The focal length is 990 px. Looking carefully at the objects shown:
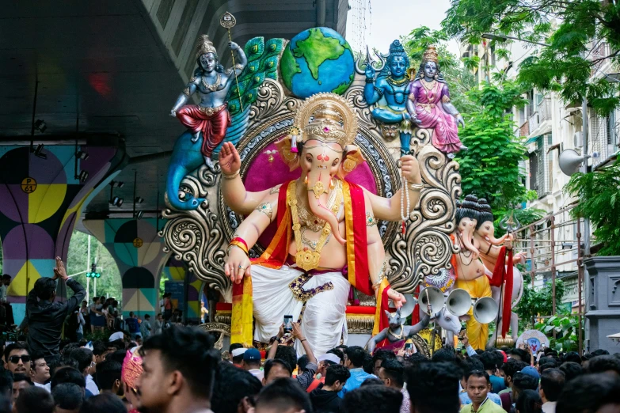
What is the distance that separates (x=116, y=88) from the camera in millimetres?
16156

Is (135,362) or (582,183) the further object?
(582,183)

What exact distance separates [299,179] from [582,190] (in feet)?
15.7

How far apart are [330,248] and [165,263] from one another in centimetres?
1795

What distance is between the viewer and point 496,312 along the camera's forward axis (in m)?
14.1

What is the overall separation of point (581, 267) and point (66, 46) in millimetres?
10687

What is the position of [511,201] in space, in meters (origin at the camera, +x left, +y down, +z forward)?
(-4.84, -0.12, 23.66)

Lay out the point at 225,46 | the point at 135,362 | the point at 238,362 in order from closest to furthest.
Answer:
the point at 135,362 → the point at 238,362 → the point at 225,46

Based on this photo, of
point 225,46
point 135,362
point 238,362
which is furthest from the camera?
point 225,46

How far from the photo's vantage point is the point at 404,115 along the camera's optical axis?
13477 mm

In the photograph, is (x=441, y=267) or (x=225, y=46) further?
(x=225, y=46)

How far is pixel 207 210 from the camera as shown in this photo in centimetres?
1335

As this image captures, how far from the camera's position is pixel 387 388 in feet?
15.0

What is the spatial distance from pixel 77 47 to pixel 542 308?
671 inches

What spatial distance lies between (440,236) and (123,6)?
509 cm

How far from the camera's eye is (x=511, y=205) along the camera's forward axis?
82.4ft

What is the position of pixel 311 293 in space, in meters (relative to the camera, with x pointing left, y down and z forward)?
(-0.02, 1.10, 12.52)

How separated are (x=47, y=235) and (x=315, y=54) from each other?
8.06m

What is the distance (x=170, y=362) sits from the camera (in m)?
3.99

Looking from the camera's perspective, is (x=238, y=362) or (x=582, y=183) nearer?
(x=238, y=362)

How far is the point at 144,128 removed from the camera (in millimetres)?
19312

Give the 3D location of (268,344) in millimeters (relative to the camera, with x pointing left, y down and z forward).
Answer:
(536, 1764, 12609)

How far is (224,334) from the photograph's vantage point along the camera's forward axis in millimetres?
12875
